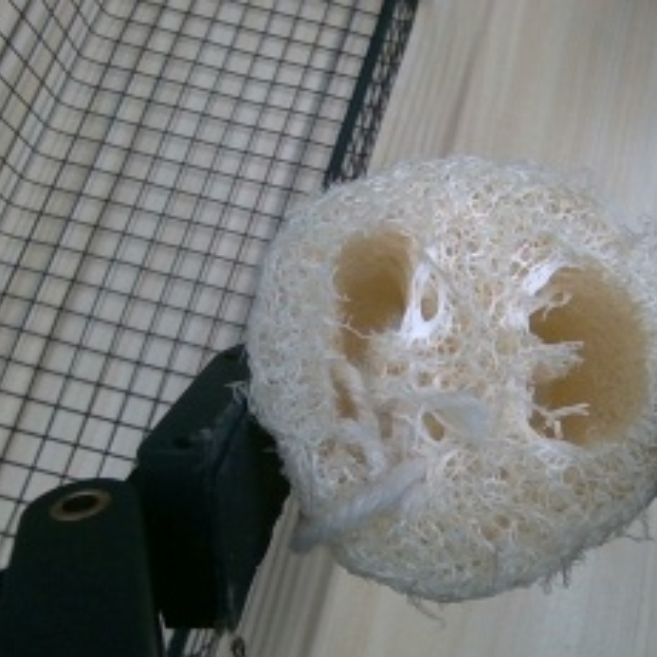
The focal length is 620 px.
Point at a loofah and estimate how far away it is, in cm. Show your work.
Location: (470, 328)
Opposite edges: (411, 162), (535, 579)
Size in pixels = sqrt((535 - 411)**2 + (579 - 162)**2) = 435 px
Physical size ~ 5.7 cm
Depth = focal length * physical size / size in pixels = 620 * 5.7 / 435 = 8.1 cm
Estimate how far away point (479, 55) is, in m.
0.31
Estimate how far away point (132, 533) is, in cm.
6.0
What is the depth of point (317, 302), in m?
0.08
